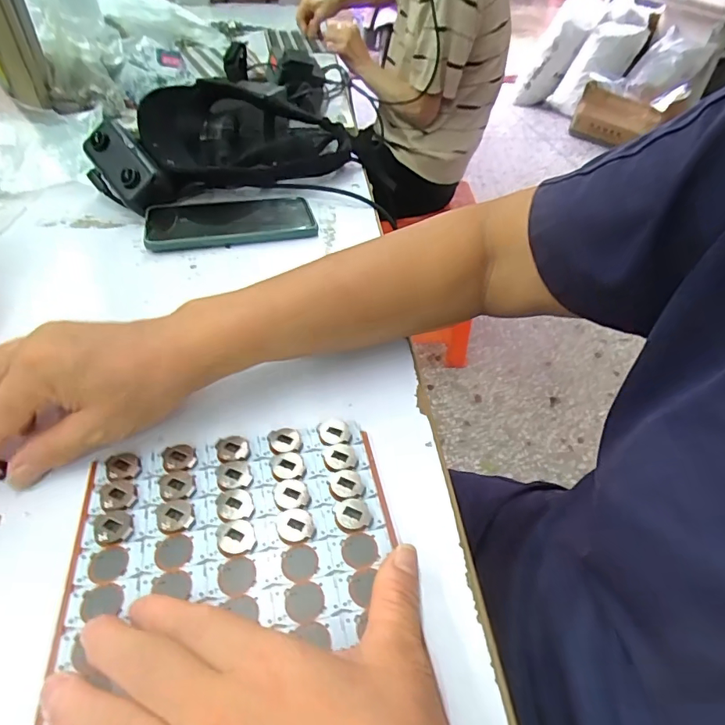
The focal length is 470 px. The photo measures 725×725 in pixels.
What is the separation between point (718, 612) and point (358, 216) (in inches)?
17.81

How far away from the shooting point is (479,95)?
39.49 inches

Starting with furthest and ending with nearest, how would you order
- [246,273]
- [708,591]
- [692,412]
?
[246,273] > [692,412] > [708,591]

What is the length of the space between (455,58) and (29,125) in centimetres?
73.8

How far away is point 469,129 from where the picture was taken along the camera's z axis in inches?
40.52

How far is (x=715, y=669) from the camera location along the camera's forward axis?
16.6cm

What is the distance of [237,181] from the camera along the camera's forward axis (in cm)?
50.2

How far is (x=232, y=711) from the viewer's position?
15.7cm

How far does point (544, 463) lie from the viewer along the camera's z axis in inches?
47.01

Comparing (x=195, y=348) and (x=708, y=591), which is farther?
(x=195, y=348)

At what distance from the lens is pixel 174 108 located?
0.523 metres

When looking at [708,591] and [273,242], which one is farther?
[273,242]

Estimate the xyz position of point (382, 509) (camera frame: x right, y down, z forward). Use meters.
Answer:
(0.011, 0.080, 0.253)

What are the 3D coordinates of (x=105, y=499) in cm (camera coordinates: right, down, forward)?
(-13.7, 7.3, 24.8)

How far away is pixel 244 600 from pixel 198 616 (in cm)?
2.9

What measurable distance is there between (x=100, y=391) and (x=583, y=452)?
122.5cm

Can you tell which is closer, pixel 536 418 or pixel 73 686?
pixel 73 686

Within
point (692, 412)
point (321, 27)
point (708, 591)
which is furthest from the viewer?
point (321, 27)

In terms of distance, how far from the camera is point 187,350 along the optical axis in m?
0.255

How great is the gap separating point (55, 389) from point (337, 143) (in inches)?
18.60

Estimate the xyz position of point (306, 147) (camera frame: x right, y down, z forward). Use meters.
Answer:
(-0.065, -0.252, 0.546)

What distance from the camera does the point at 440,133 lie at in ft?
3.369

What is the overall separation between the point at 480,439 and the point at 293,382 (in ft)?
3.329
